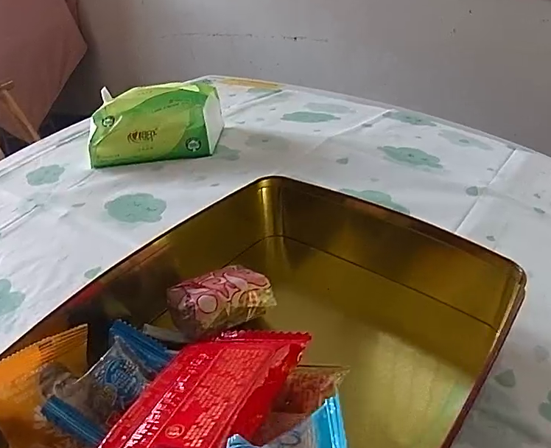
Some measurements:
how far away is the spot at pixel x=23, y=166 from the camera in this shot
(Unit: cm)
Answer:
52.5 centimetres.
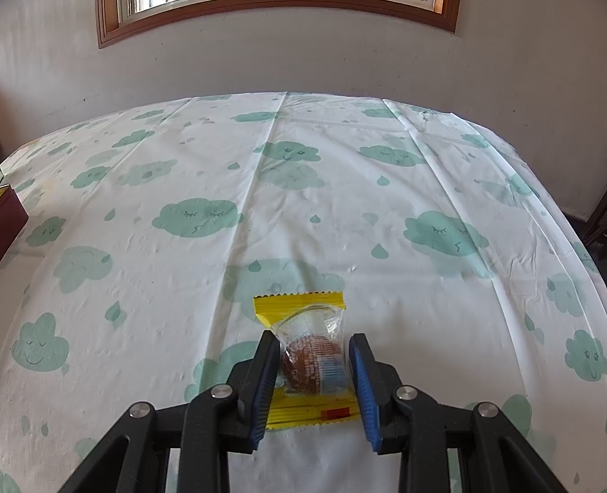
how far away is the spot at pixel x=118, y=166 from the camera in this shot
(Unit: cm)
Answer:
25.9 centimetres.
